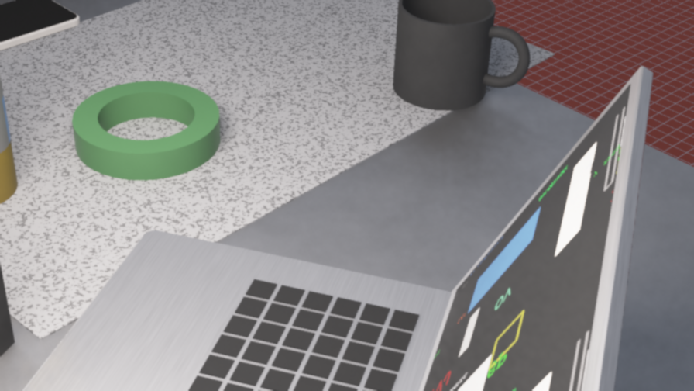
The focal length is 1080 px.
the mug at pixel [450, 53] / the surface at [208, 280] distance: 31.3 cm
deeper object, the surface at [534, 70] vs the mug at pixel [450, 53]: The surface at [534, 70]
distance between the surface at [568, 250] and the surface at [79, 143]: 45.4 cm
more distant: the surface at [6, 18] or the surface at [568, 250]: The surface at [6, 18]
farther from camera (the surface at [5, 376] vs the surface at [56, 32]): The surface at [56, 32]
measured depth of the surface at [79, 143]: 82.9 cm
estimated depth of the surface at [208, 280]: 70.2 cm
